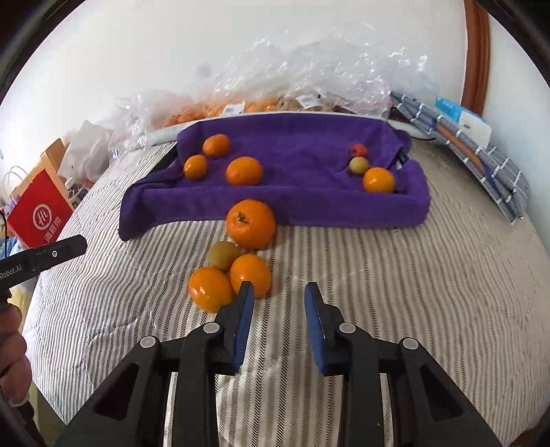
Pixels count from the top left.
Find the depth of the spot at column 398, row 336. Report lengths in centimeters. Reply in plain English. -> The distance from the camera to the spot at column 398, row 336 is 12.3 centimeters.
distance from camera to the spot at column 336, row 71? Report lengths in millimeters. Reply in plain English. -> The spot at column 336, row 71 sits 321 millimeters from the camera.
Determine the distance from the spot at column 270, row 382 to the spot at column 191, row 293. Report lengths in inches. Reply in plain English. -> Taking depth into account, the spot at column 270, row 382 and the spot at column 191, row 293 are 3.3 inches apart.
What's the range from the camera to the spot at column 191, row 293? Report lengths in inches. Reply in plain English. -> The estimated depth of the spot at column 191, row 293 from the camera is 5.6 inches.
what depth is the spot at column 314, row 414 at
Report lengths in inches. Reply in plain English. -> In camera coordinates, the spot at column 314, row 414 has a depth of 3.9 inches.
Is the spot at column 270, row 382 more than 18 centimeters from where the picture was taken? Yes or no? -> No.
